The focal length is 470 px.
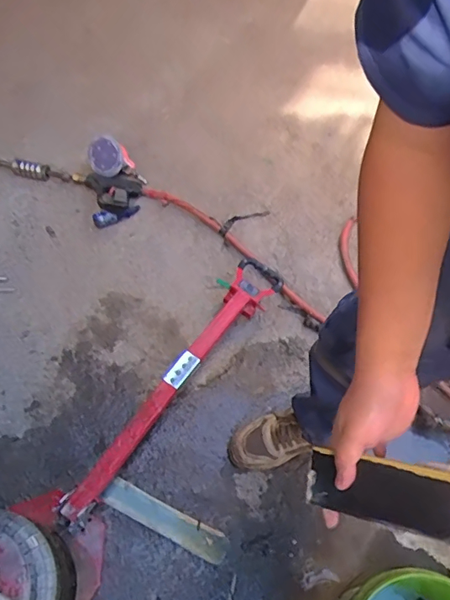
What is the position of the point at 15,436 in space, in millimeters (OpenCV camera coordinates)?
(-433, 282, 977)

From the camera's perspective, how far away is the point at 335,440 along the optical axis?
1.527 feet

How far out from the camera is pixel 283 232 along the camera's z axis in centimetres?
140.4

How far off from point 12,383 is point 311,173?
43.22 inches

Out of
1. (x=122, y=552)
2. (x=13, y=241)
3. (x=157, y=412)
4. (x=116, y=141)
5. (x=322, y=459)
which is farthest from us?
(x=116, y=141)

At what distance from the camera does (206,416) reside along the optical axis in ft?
3.541

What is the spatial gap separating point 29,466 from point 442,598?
0.814 meters

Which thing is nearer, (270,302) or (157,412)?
(157,412)

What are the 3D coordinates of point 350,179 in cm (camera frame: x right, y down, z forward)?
(40.8, -39.2, 153.6)

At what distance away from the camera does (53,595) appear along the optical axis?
66.0 centimetres

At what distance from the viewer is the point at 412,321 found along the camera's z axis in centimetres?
45.3

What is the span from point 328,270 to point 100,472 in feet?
2.640

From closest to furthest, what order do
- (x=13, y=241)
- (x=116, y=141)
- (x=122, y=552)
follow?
(x=122, y=552) → (x=13, y=241) → (x=116, y=141)

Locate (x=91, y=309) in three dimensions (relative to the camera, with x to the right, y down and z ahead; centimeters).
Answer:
(-32.9, 2.4, 116.0)

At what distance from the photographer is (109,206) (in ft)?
4.225

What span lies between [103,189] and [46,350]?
48.9 centimetres

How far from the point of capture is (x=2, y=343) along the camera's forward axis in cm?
106.3

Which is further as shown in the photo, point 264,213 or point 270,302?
point 264,213

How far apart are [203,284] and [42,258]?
411 millimetres

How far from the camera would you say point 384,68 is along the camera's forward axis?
377 mm

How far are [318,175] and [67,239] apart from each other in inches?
32.76

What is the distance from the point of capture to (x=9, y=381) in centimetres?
102.5

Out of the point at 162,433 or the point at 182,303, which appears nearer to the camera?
the point at 162,433
